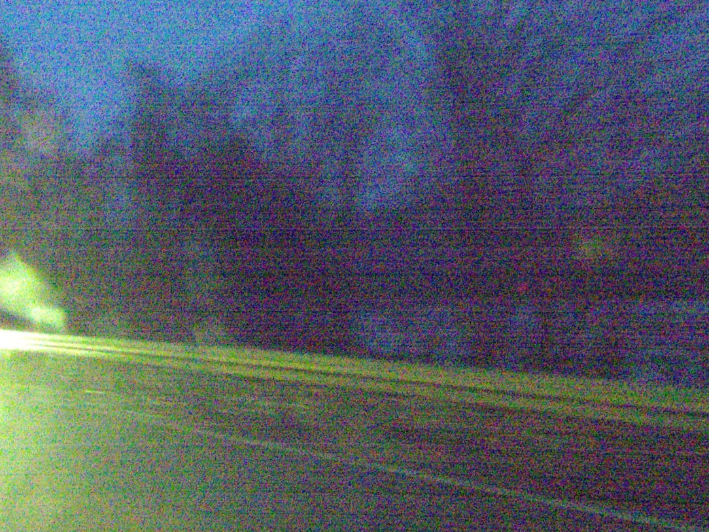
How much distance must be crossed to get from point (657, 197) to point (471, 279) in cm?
735

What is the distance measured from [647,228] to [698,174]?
11.1ft

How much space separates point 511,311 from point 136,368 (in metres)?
26.3

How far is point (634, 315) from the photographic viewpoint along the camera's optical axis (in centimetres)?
2691

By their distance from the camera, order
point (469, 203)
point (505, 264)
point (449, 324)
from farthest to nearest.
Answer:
point (505, 264), point (469, 203), point (449, 324)

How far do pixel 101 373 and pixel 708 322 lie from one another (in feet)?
75.3

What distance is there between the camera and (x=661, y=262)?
26.8 meters

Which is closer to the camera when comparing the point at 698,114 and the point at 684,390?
the point at 684,390

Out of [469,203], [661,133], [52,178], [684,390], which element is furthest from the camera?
[52,178]

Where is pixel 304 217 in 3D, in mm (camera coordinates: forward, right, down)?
(39878, -3120, -2849)

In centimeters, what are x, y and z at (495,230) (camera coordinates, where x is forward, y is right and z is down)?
(3302, 654, -162)

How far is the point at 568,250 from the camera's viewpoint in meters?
29.0

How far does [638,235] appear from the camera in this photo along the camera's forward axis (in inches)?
967

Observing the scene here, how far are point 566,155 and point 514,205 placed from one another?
4651 mm

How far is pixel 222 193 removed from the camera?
4616 cm

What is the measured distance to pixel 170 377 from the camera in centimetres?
1072

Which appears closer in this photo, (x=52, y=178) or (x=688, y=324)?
(x=688, y=324)

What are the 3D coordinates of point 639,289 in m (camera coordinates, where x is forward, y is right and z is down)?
(26.91, 10.50, 0.88)

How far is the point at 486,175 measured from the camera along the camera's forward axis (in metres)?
33.3

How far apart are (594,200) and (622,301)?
3888 mm

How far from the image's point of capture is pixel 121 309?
4886 cm

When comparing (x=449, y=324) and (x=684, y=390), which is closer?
(x=684, y=390)

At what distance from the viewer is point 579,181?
27935 millimetres
